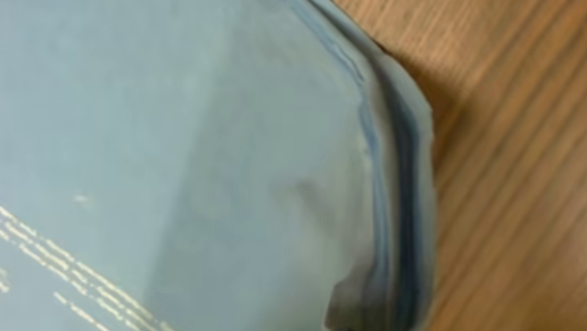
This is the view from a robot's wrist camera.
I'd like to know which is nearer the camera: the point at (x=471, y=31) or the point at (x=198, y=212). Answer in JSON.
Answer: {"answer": "point at (x=471, y=31)"}
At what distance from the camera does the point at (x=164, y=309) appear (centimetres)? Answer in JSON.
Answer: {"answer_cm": 34.3}
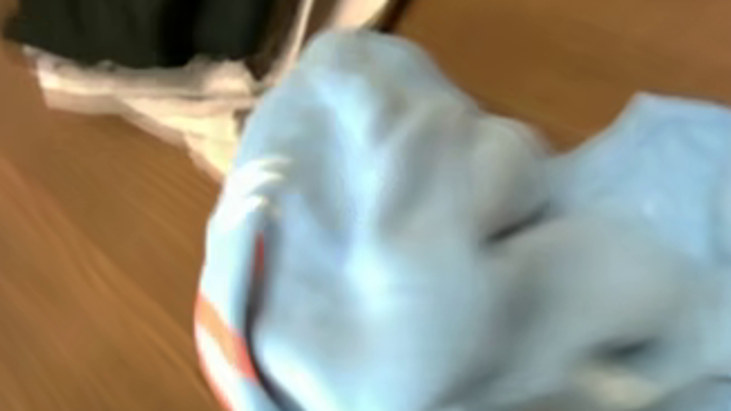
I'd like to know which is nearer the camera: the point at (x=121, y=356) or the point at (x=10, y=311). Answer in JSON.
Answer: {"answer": "point at (x=121, y=356)"}
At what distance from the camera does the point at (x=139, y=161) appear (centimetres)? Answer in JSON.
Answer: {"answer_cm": 55.6}
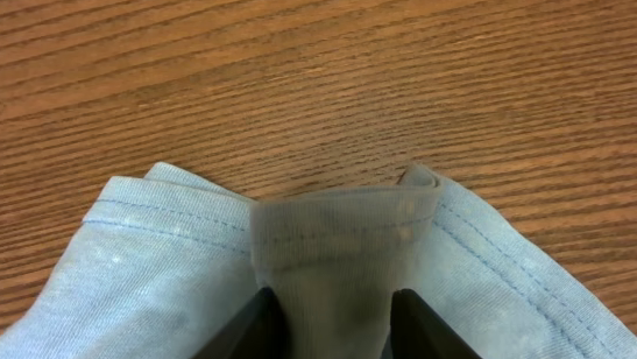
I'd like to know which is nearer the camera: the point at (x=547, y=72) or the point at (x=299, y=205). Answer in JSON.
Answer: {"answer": "point at (x=299, y=205)"}
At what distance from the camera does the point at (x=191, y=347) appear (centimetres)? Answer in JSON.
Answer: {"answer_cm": 11.7}
